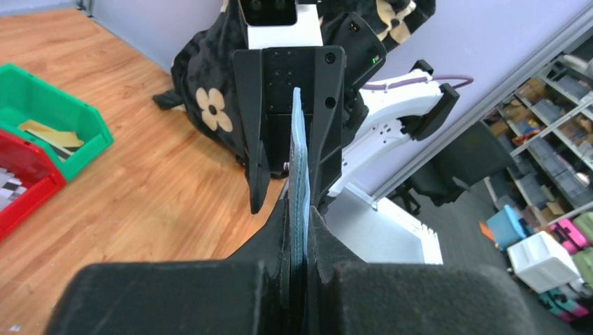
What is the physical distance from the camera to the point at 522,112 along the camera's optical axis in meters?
5.147

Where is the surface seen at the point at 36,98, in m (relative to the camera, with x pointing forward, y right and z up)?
(0.504, -0.450, 0.122)

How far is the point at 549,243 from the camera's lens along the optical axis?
3.164 metres

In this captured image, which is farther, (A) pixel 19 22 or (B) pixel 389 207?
(B) pixel 389 207

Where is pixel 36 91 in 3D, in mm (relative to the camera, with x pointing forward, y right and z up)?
(495, -440, 132)

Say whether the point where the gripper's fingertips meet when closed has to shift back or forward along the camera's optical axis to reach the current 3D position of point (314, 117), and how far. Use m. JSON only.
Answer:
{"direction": "forward", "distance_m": 0.061}

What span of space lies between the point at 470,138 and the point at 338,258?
2878mm

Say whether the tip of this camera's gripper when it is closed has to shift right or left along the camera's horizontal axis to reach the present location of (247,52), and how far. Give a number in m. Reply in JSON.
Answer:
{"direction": "left", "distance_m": 0.039}

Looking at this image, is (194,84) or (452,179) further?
(452,179)

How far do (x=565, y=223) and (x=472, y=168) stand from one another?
2236 millimetres

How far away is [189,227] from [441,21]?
2.309 feet

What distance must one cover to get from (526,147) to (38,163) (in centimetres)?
563.0

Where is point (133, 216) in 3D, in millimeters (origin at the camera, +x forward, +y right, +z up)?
(513, -288, -79)

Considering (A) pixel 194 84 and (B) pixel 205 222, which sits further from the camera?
(A) pixel 194 84

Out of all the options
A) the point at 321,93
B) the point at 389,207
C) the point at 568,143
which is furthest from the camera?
the point at 568,143

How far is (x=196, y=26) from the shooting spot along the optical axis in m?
0.799

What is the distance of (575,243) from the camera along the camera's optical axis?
3.363m

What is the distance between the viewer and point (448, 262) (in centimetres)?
268.7

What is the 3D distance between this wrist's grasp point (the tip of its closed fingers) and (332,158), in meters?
0.097

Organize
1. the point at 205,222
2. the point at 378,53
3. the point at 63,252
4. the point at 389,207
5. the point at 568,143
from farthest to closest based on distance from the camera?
the point at 568,143, the point at 389,207, the point at 205,222, the point at 63,252, the point at 378,53

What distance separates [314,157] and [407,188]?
8.512 feet

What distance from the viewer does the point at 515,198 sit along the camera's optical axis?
434.8 centimetres

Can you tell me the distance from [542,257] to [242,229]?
3664mm

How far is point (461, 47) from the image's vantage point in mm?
705

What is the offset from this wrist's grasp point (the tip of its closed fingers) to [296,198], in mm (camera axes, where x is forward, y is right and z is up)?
(-47, -1, 9)

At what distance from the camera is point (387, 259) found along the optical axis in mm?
835

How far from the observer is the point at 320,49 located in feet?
0.708
